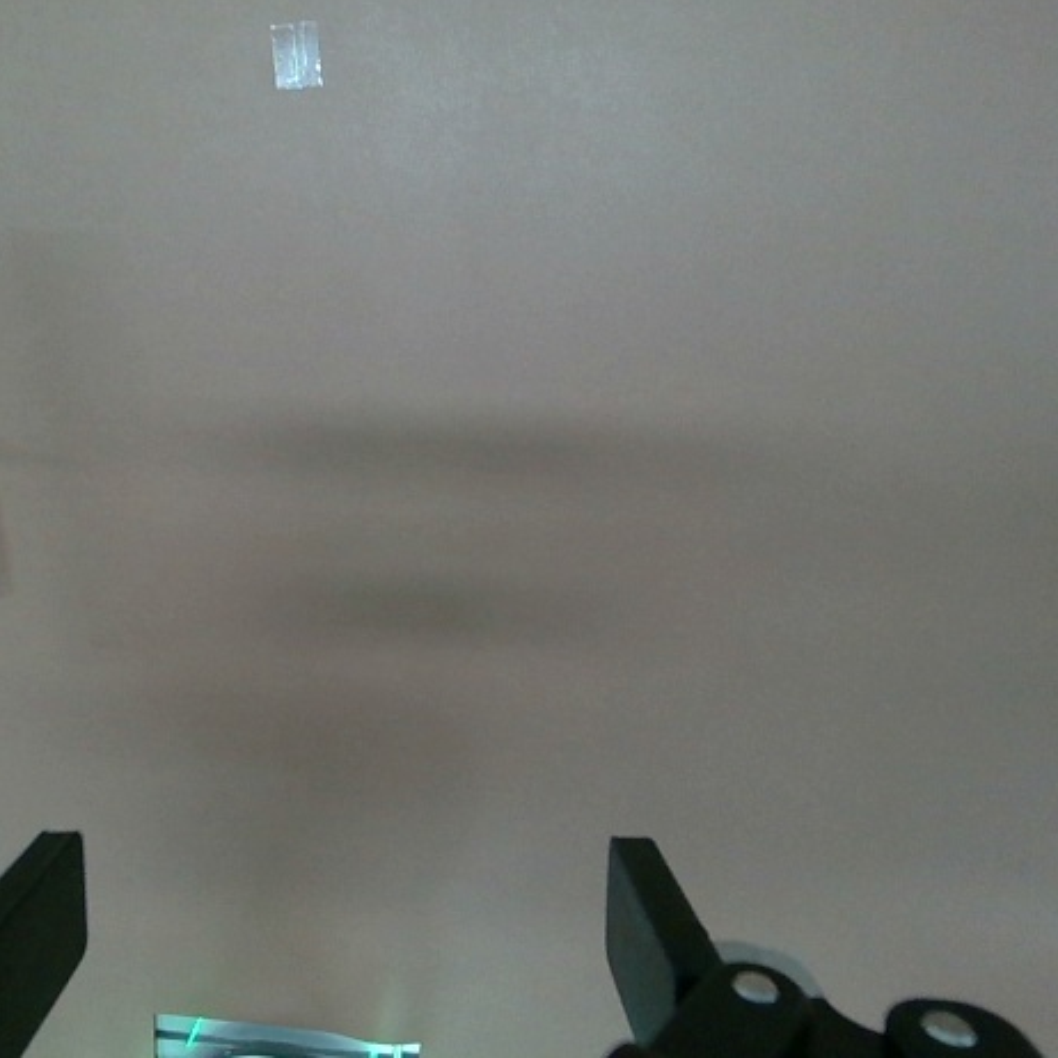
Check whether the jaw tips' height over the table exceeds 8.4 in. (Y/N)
Y

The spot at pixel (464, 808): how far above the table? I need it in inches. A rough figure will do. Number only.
0

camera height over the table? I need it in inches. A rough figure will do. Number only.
19

